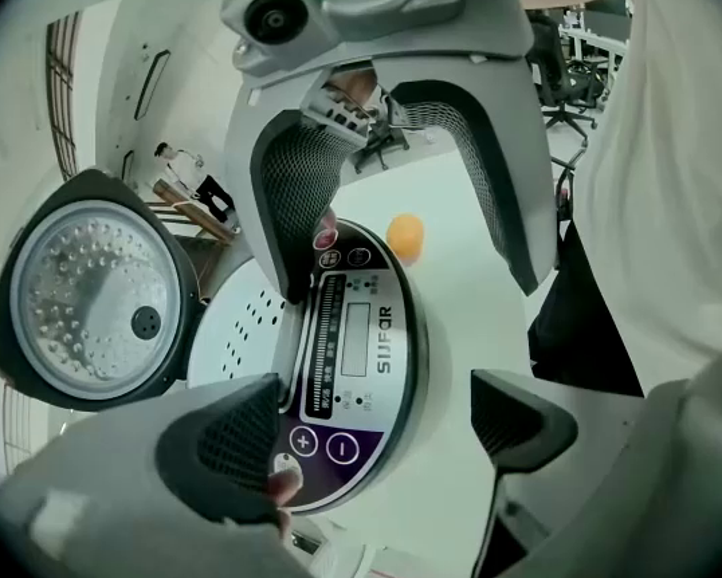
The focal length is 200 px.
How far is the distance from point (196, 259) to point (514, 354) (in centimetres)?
360.7

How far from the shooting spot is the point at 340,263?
131 mm

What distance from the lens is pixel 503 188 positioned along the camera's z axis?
0.066 meters

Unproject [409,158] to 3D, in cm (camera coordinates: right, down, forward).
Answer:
(48.3, -130.7, 176.0)

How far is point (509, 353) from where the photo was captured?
21.9 centimetres

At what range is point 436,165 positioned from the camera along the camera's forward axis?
0.432 m

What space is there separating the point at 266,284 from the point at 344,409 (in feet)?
0.781

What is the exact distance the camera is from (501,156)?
59 mm

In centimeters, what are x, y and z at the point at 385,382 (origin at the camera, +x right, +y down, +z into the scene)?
(1.2, 4.5, 9.2)

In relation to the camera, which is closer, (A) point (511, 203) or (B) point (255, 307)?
(A) point (511, 203)

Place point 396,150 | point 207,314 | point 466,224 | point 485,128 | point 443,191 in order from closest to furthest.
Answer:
point 485,128, point 207,314, point 466,224, point 443,191, point 396,150

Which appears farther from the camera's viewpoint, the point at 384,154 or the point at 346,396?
the point at 384,154

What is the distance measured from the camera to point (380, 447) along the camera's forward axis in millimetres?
80

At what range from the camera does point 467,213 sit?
1.101 ft

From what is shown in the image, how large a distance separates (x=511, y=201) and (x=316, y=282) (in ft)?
0.374

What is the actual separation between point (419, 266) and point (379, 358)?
10.78 inches

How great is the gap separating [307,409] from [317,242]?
0.111m

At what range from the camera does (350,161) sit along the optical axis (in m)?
2.026

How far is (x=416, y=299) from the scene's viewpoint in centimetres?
11.8

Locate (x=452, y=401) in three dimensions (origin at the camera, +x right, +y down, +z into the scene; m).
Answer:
(0.117, 0.148, 0.231)

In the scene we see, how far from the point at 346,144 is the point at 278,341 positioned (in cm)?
14.0

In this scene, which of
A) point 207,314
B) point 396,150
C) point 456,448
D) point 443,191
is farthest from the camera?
point 396,150

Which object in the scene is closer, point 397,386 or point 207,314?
point 397,386
